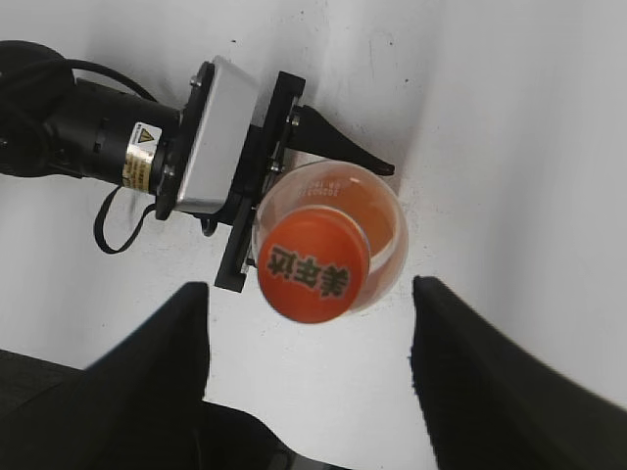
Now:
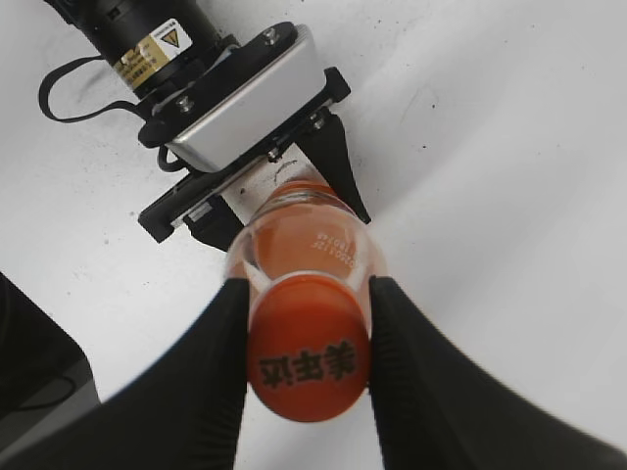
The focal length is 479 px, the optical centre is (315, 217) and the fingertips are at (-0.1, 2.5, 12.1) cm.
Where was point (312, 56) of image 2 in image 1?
[234, 72]
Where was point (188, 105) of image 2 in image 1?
[171, 170]
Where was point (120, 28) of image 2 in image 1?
[108, 155]
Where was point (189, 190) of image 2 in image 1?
[235, 236]
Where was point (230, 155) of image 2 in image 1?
[224, 185]
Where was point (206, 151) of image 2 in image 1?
[202, 194]
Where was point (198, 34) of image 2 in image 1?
[163, 120]
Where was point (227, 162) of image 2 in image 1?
[226, 192]
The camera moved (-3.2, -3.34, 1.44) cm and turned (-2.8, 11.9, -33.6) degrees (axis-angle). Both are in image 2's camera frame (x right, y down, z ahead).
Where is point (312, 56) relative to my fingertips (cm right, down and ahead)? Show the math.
Same point in image 1: (234, 72)
Lens distortion: small
Without the rotation = (234, 72) rotated by (2.8, -11.9, 33.6) degrees = (239, -10)
Parallax in x = 239 - 312 = -73 px
Pixels from centre = 239 - 315 = -76 px
Depth = (focal length · move right - pixels from centre · move ahead) / parallax = (479 · (-3.2) - (-76) · 1.44) / (-73) = (-1532.8 - (-109.44)) / (-73) = -1423.36 / (-73) = 19.5 cm
Right of the camera = (x - centre x) · depth / focal length = (312 - 315) · 19.5 / 479 = -0.1 cm
Down from the camera = (y - centre y) · depth / focal length = (56 - 217) · 19.5 / 479 = -6.6 cm
From the fingertips = (right, down, depth) - fingertips = (-0.1, -6.6, 19.5) - (-0.1, 2.5, 12.1) = (0.0, -9.1, 7.4) cm
Is that point where the fingertips would close? no
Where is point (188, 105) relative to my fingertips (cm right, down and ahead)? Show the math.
Same point in image 1: (171, 170)
Lens distortion: small
Without the rotation = (171, 170) rotated by (2.8, -11.9, 33.6) degrees = (121, 34)
Parallax in y = 34 - 105 = -71 px
Pixels from centre = 34 - 217 = -183 px
Depth = (focal length · move down - pixels from centre · move ahead) / parallax = (479 · (-3.34) - (-183) · 1.44) / (-71) = (-1599.86 - (-263.52)) / (-71) = -1336.34 / (-71) = 18.8 cm
Right of the camera = (x - centre x) · depth / focal length = (188 - 315) · 18.8 / 479 = -5.0 cm
Down from the camera = (y - centre y) · depth / focal length = (105 - 217) · 18.8 / 479 = -4.4 cm
From the fingertips = (right, down, depth) - fingertips = (-5.0, -4.4, 18.8) - (-0.1, 2.5, 12.1) = (-4.9, -6.9, 6.7) cm
Is that point where the fingertips would close? no
